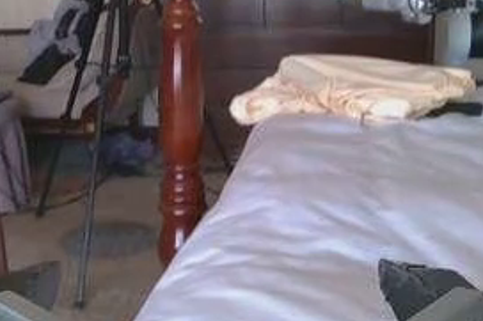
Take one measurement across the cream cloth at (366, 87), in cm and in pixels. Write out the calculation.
Actual size: about 47.5 cm
Edge pixels: (248, 91), (474, 84)
Size in pixels = sqrt((474 - 248)^2 + (91 - 84)^2) = 226 px
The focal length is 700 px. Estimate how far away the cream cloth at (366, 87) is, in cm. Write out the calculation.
Distance = focal length * actual size / size in pixels = 700 * 47.5 / 226 = 147.1 cm
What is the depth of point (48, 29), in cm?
375.0
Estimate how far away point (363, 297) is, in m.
0.606
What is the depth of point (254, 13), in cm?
330.3
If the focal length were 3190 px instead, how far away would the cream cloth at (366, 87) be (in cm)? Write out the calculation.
Distance = focal length * actual size / size in pixels = 3190 * 47.5 / 226 = 670.5 cm
